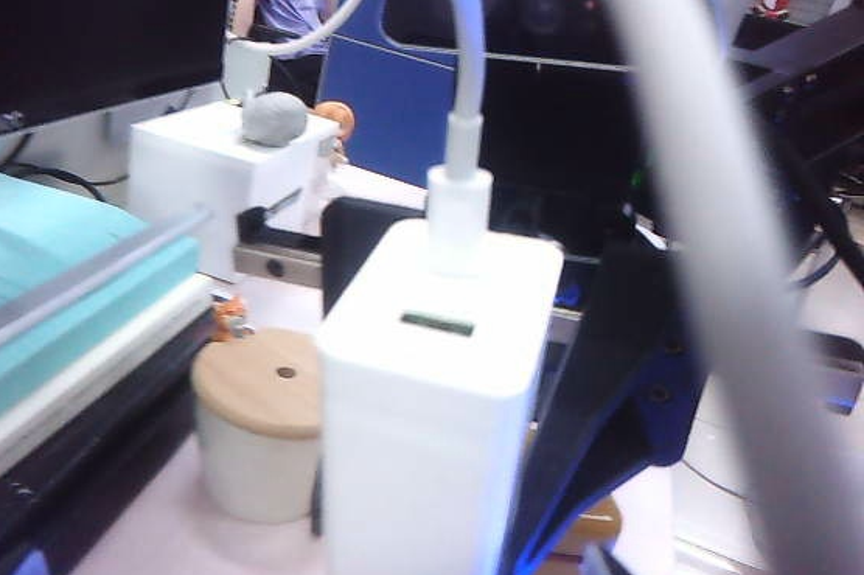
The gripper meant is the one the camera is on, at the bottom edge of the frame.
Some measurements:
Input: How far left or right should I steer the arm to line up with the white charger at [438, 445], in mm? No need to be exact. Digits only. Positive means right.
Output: 18
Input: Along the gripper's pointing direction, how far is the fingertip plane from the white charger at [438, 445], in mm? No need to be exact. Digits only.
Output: 13
